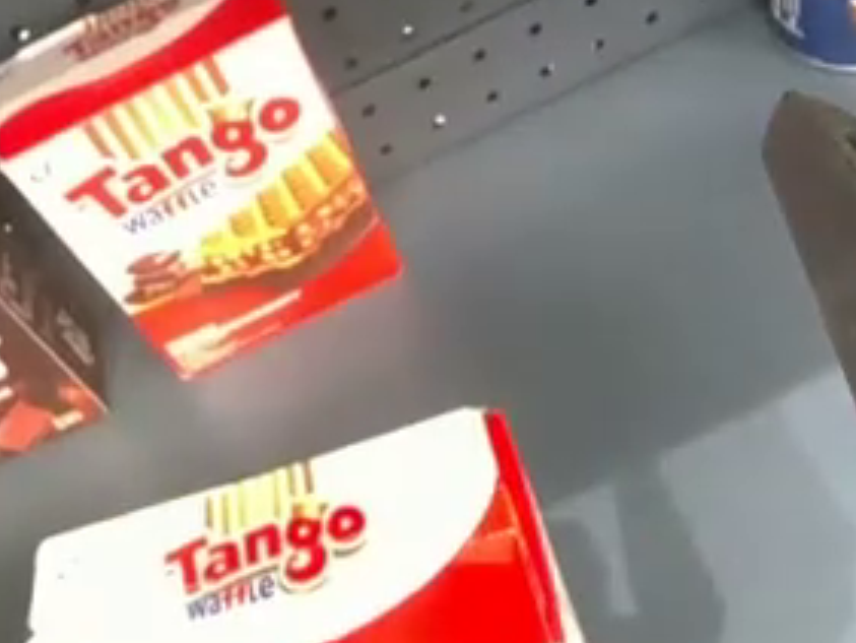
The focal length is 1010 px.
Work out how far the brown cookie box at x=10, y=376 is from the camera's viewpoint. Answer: 36.8 cm, roughly.
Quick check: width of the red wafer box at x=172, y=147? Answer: That'd be about 9.8 cm.
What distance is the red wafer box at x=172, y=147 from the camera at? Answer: Close to 31.7 cm.
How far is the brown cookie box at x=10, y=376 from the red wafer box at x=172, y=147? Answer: I get 11.7 cm.
